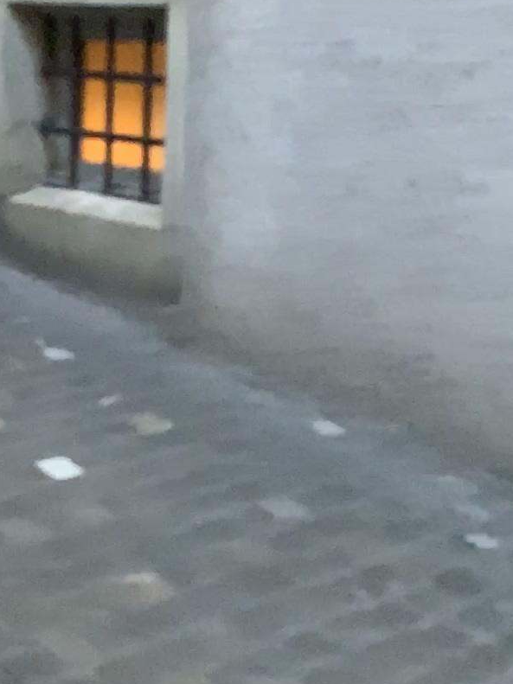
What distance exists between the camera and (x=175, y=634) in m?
2.66

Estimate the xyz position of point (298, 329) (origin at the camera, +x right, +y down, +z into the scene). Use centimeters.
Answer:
(12, -4, 389)

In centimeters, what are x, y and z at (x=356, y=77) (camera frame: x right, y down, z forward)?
(27, -72, 365)

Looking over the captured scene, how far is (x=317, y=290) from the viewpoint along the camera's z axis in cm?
383

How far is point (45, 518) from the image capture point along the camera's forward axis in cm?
306

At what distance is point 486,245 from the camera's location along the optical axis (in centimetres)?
345

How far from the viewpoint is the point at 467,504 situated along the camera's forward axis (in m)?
3.41

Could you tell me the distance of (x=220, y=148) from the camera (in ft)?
13.2

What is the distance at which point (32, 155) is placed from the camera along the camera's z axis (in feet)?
15.8

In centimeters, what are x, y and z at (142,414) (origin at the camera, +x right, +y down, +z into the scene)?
(-31, 20, 369)

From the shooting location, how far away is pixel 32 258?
4724 mm

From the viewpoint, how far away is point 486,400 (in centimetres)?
352
